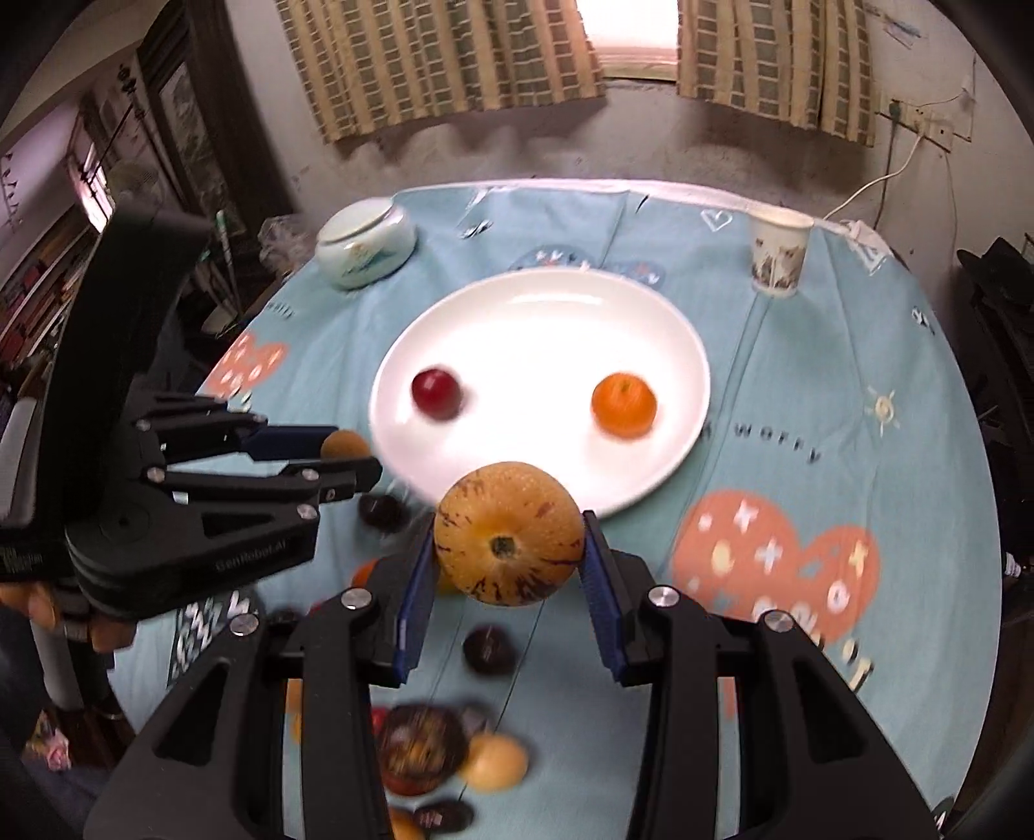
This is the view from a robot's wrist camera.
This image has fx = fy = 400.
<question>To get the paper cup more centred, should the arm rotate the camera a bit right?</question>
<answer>yes</answer>
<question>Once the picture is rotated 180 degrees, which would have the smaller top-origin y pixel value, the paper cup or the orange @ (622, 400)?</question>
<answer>the orange</answer>
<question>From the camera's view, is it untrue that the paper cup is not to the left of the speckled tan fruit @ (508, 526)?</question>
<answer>no</answer>
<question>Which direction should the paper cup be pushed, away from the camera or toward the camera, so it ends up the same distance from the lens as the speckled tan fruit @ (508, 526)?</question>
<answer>toward the camera</answer>
